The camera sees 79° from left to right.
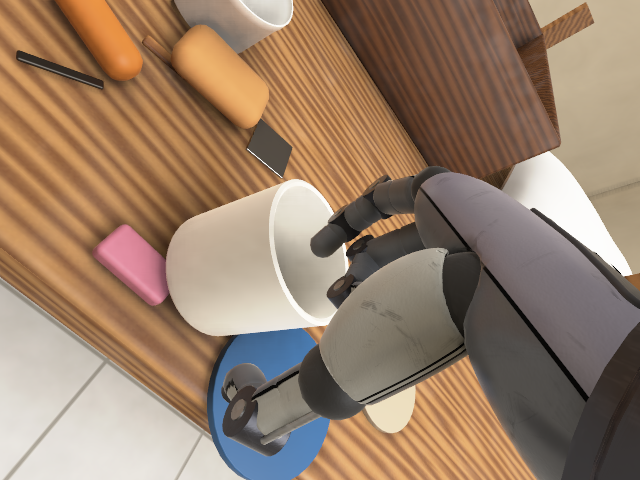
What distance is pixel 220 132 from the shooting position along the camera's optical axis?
33.3 centimetres

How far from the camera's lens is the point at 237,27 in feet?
1.082

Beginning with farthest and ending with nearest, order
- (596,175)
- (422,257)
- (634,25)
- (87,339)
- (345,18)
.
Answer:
(596,175)
(634,25)
(345,18)
(87,339)
(422,257)

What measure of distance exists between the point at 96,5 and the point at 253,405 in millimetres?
278

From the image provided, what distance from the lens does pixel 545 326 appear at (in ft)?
0.198

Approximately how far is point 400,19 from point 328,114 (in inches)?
7.01

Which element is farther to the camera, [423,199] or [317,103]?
[317,103]

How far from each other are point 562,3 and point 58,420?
3219mm

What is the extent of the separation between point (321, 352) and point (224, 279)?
134mm

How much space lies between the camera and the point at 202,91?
12.25 inches

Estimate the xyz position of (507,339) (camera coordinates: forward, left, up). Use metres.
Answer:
(0.064, -0.031, -0.016)

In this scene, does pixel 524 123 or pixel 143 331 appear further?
pixel 524 123

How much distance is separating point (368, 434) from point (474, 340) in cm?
32.9

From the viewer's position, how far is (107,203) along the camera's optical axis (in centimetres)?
24.6

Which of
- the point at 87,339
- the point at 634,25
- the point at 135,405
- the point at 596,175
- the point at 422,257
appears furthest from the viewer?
the point at 596,175

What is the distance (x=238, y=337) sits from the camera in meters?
0.278

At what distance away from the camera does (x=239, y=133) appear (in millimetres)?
350

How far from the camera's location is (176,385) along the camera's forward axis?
0.249 m

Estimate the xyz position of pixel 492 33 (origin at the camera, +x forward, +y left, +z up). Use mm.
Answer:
(490, -217, 260)

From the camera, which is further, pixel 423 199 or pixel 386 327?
pixel 423 199

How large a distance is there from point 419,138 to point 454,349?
581mm

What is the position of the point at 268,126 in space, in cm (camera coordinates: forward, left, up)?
(37.6, 5.0, 11.0)

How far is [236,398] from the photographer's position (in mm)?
111
